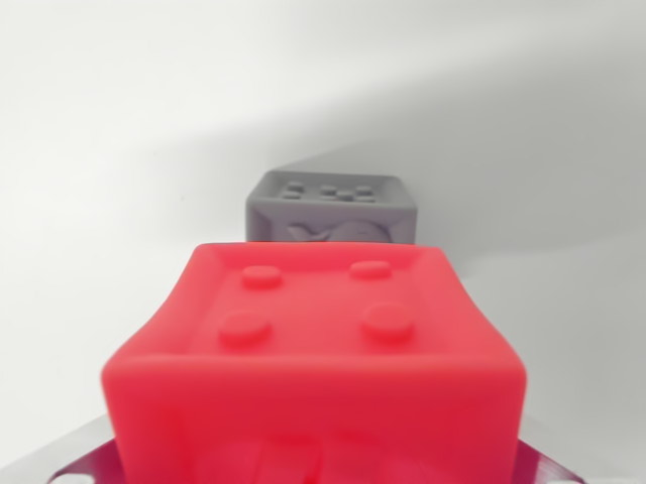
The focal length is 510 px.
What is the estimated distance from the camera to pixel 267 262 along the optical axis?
0.328ft

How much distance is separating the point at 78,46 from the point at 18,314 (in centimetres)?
11.7

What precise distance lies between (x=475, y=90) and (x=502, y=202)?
0.046 m

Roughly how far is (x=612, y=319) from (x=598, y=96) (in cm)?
9.5

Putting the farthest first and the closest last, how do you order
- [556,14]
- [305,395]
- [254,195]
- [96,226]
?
[96,226] > [556,14] > [254,195] > [305,395]

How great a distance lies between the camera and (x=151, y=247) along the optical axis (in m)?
0.215

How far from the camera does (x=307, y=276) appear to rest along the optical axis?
0.316 ft

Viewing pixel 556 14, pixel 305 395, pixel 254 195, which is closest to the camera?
pixel 305 395

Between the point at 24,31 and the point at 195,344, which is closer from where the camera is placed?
the point at 195,344

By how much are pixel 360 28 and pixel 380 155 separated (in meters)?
0.047

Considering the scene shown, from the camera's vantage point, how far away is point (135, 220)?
212mm

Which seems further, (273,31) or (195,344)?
(273,31)

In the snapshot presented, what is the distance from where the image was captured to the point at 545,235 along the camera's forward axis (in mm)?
213

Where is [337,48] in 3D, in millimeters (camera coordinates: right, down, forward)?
(3, -73, 191)

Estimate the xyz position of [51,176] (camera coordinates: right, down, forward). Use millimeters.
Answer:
(-111, -27, 206)

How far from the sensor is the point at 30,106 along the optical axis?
198 mm

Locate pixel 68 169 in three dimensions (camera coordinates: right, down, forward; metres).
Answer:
(-0.105, -0.030, 0.206)

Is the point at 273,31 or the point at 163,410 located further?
the point at 273,31

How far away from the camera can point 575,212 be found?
209 millimetres

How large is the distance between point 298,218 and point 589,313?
14.2 cm

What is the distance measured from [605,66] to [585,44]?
1.1 centimetres

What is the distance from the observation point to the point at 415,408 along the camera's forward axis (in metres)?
0.069

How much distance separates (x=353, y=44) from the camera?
0.191 metres
